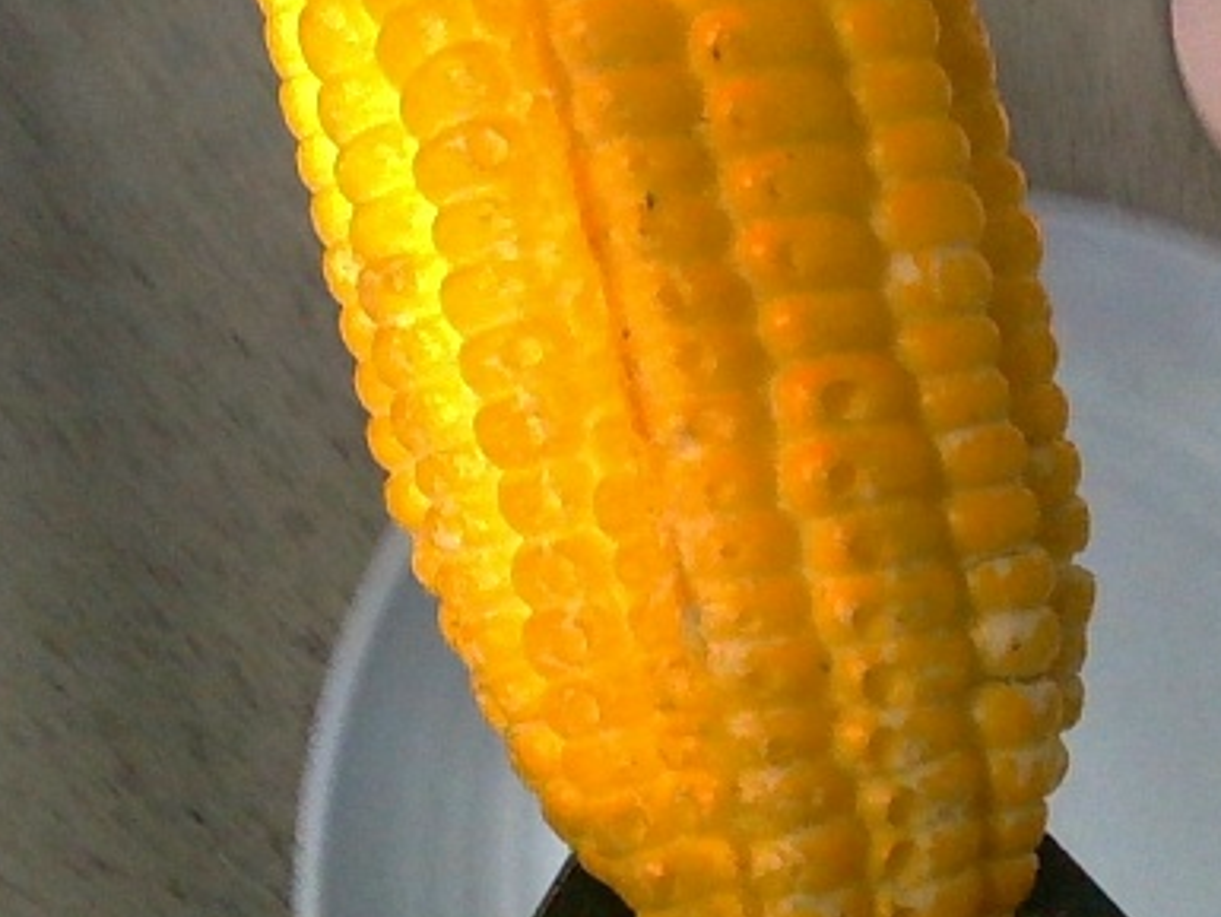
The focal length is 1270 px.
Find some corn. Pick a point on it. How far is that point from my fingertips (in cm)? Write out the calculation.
Where the fingertips would meet: pixel (800, 794), depth: about 10.0 cm
Corn: pixel (642, 106), depth: about 7.1 cm
Forward = object depth - fingertip depth = 7.1 - 10.0 = -2.9 cm
Right of the fingertips: about -1.1 cm
Down from the fingertips: about -4.5 cm
Distance = sqrt(forward^2 + right^2 + down^2) = sqrt((-2.9)^2 + (-1.1)^2 + (-4.5)^2) = 5.5 cm
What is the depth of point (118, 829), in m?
0.21
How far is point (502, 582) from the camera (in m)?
0.08
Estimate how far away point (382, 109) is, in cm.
7.5
